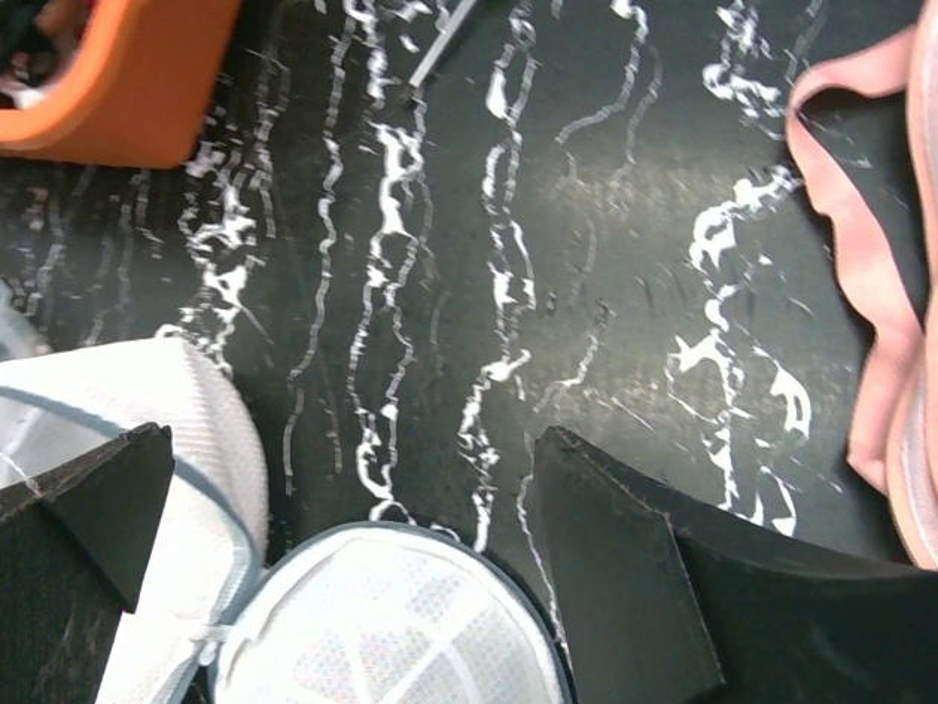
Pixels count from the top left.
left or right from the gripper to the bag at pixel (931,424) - right
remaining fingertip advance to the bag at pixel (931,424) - 1.4 inches
